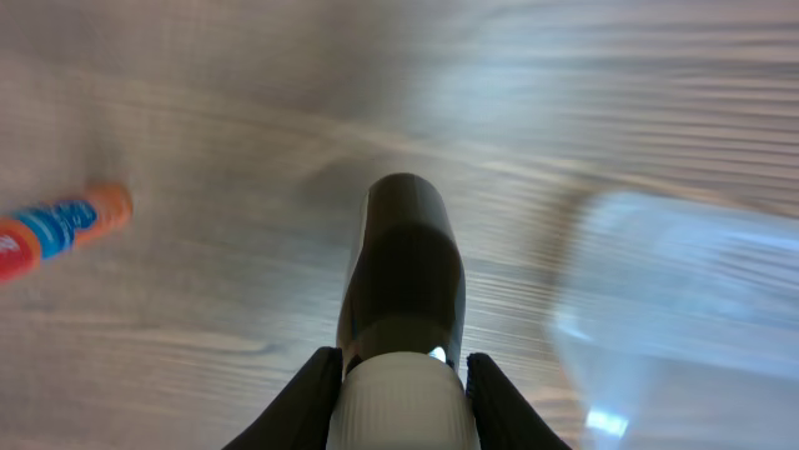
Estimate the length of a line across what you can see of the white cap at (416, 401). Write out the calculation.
Physical size ≈ 2.5 cm
Edges: (337, 401), (467, 401)
Size in pixels = 467 - 337 = 130 px
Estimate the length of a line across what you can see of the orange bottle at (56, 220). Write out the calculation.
Physical size ≈ 2.4 cm
Edges: (48, 204), (69, 247)
Size in pixels = sqrt((69 - 48)^2 + (247 - 204)^2) = 48 px
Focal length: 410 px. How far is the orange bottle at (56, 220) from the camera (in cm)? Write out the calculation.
Depth = focal length * physical size / size in pixels = 410 * 2.4 / 48 = 20.5 cm
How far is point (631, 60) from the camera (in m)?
0.230
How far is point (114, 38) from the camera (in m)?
0.226
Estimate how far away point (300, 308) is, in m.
0.281
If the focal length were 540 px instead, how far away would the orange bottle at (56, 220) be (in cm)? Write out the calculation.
Depth = focal length * physical size / size in pixels = 540 * 2.4 / 48 = 27.0 cm
